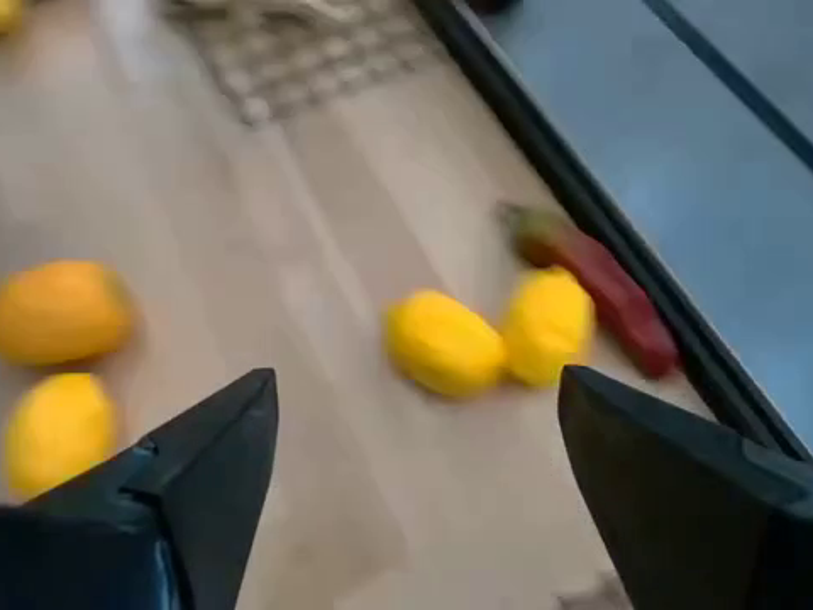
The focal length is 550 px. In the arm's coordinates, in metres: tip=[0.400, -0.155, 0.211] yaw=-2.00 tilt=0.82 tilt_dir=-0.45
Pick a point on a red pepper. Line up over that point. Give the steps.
Red pepper: at (602, 288)
Spot straight below the gripper: (371, 508)
Error right in the picture ~ 0.133 m
Error up in the picture ~ 0.115 m
Picture right, in the arm's axes = (cos(yaw), sin(yaw)) = (cos(-2.00), sin(-2.00)) = (-0.416, -0.909)
Picture up, in the arm's axes = (-sin(yaw), cos(yaw)) = (0.909, -0.416)
Move = error right * picture right + error up * picture up = 0.133 * (-0.416, -0.909) + 0.115 * (0.909, -0.416) = (0.049, -0.169) m
New position = tip + move = (0.400, -0.155) + (0.049, -0.169) = (0.449, -0.324) m
Length of the move = sqrt(0.049**2 + (-0.169)**2) = 0.176 m
Lined up to begin with (within 0.02 m)? 0.176 >= 0.02, so no
